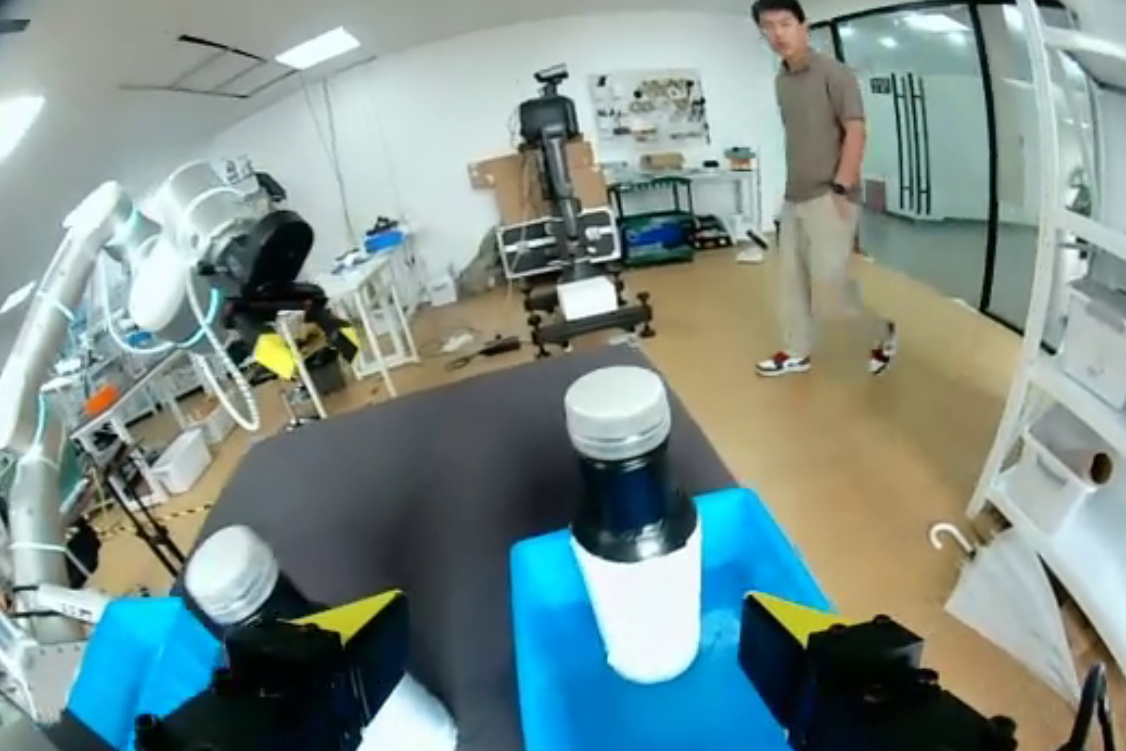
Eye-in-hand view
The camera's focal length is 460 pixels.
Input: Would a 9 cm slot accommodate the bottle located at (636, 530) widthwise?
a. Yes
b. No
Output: a
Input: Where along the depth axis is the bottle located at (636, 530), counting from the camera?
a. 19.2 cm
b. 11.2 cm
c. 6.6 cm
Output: a
